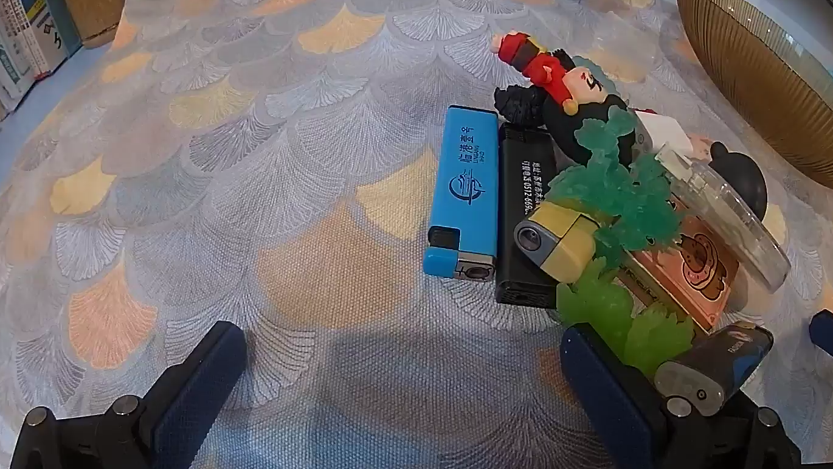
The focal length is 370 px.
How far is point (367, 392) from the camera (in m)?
0.10
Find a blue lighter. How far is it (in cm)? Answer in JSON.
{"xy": [463, 233], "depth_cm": 12.3}
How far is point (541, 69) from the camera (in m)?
0.12
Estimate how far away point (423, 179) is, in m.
0.15
